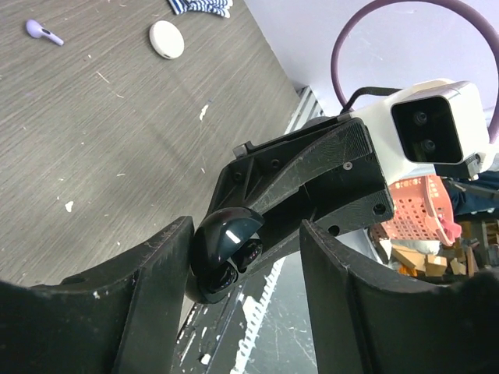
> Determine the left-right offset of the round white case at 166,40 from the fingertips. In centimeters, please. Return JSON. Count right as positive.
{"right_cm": -11.1}
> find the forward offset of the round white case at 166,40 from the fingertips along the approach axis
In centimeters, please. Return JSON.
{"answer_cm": 33.2}
